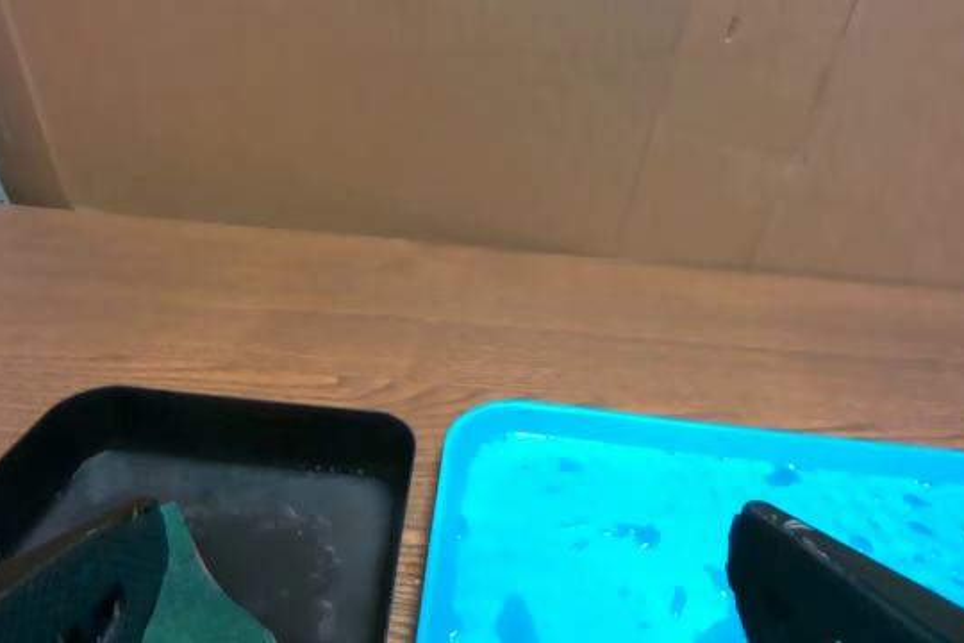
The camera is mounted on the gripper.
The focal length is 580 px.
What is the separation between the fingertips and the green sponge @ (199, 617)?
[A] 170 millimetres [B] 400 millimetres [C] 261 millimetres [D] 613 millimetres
A
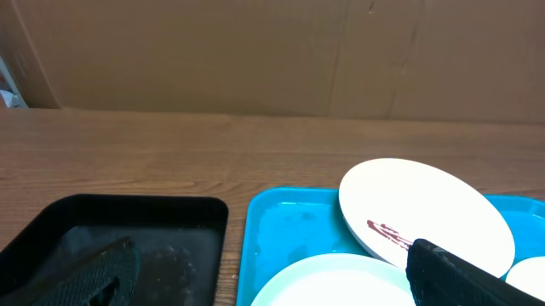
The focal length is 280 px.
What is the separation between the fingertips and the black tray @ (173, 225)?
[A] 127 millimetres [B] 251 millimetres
B
